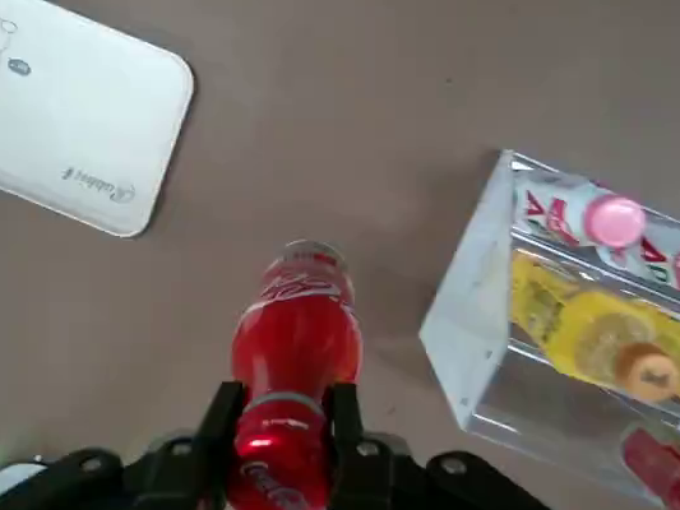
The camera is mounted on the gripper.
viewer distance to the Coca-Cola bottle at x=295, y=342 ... 165 mm
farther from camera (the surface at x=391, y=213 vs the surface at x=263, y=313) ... the surface at x=391, y=213
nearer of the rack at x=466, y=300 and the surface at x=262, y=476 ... the surface at x=262, y=476
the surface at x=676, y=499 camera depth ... 357 mm
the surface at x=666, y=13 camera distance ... 531 mm
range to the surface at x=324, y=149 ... 560 mm
